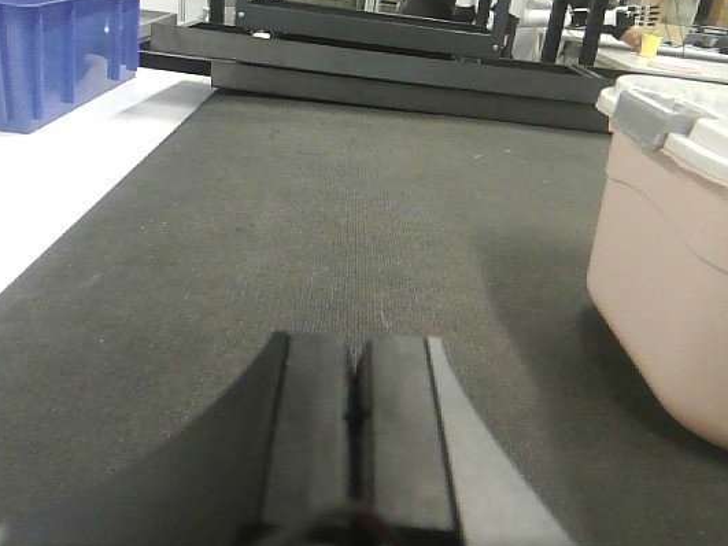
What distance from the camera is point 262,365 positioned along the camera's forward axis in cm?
10.0

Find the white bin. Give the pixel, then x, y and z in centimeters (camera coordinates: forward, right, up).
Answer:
[701,292], at (33.2, 16.0, -0.9)

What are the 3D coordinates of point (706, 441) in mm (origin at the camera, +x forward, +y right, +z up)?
(362, 175, -85)

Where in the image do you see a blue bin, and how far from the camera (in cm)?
(14, 39), 71.2 cm

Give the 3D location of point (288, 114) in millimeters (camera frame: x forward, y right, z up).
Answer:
(979, -110, 231)

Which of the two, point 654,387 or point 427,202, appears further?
point 427,202

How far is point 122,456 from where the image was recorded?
11.88 inches

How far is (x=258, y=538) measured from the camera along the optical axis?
0.07 metres

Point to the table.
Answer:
(328, 239)

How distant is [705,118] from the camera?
33.7 centimetres

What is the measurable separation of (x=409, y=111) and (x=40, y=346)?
2.601ft

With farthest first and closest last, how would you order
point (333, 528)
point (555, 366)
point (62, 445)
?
point (555, 366) > point (62, 445) > point (333, 528)

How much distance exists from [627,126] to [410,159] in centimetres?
44.4

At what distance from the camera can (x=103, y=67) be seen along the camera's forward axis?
912 millimetres

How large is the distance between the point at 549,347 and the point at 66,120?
666 mm

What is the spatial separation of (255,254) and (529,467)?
26.4cm

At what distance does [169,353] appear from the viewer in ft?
1.24

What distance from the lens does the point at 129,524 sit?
0.06 m

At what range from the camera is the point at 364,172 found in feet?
2.43

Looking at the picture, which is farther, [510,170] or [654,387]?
[510,170]
